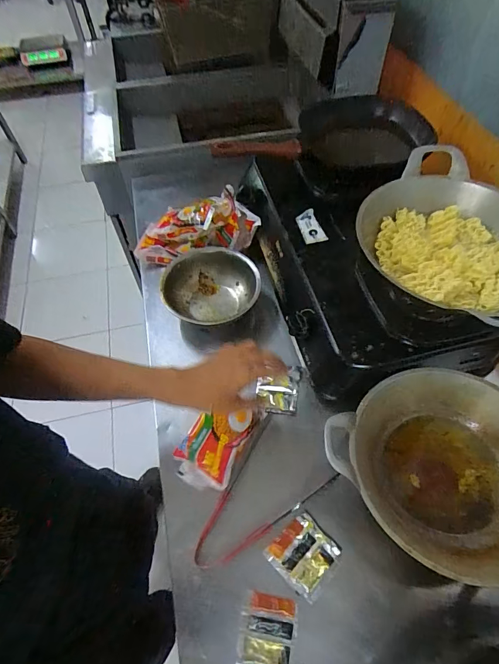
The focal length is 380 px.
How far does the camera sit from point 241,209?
803 mm

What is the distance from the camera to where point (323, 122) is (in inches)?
36.84

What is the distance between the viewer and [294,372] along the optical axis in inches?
26.30

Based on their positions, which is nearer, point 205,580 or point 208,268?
point 205,580

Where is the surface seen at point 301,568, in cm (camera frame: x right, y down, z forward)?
(6.9, 31.5, 49.5)

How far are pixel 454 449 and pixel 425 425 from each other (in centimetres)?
5.2

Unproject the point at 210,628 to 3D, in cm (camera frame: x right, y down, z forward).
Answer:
(-4.9, 37.2, 46.4)

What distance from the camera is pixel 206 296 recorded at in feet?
2.57

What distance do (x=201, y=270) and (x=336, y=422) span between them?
443 mm

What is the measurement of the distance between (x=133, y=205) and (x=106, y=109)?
59.4 centimetres

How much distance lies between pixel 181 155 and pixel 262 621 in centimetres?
100.6

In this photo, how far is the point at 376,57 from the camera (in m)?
0.97

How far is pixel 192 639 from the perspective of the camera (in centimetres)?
45.7

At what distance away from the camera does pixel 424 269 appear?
53.8 centimetres

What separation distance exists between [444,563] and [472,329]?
1.046 ft

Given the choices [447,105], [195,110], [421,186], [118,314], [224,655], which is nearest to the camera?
[224,655]

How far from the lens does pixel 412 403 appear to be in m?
0.58

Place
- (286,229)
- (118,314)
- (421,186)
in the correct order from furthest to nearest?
(118,314), (286,229), (421,186)

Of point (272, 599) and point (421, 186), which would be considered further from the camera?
point (421, 186)

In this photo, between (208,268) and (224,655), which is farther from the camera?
(208,268)

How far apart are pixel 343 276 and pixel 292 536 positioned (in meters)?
0.41

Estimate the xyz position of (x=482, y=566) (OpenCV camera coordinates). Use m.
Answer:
(0.272, 0.273, 0.431)

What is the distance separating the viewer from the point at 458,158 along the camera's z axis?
0.63m
